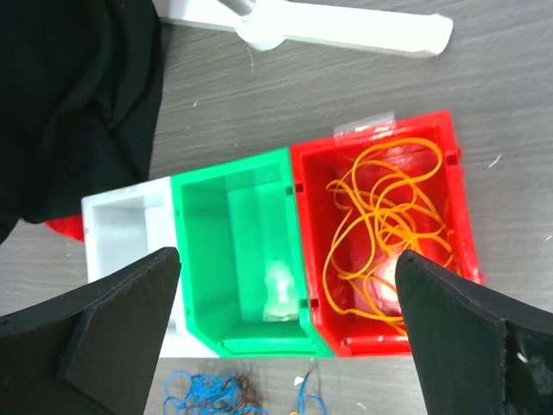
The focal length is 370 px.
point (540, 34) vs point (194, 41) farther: point (194, 41)
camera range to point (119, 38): 41 centimetres
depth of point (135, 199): 38 centimetres
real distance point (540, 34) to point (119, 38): 40 centimetres
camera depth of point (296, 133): 38 centimetres
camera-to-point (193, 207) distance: 35 centimetres
